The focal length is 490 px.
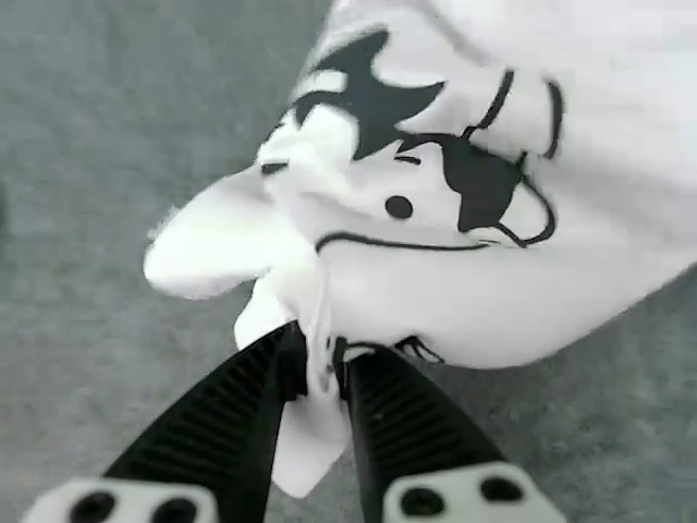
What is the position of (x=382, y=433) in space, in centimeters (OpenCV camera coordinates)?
(0.9, 3.3, 9.1)

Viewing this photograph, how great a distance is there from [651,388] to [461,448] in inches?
8.47

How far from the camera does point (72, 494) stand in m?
0.072

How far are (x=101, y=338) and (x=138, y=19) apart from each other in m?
0.142

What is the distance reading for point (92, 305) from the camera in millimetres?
229

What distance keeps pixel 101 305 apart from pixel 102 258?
0.022 meters

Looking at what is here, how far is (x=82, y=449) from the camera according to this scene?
0.791ft

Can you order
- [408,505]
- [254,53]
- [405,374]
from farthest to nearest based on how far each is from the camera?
[254,53], [405,374], [408,505]

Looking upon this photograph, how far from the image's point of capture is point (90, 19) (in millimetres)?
206

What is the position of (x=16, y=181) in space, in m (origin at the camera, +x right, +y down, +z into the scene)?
(-0.140, -0.033, 0.219)

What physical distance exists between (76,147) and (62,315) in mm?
77

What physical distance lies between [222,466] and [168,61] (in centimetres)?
18.1

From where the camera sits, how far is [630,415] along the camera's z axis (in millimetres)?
250

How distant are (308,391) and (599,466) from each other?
208 millimetres

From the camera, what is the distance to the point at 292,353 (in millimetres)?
118

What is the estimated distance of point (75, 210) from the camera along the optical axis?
22.1 centimetres

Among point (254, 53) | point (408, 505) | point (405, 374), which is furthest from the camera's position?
point (254, 53)

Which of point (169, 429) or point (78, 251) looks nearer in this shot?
point (169, 429)

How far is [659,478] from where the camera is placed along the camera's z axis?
25.7 centimetres

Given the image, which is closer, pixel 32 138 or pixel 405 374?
pixel 405 374

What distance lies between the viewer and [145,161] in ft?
0.716

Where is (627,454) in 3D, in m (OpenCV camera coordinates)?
(0.149, 0.102, 0.254)

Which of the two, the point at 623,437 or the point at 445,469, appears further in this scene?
the point at 623,437
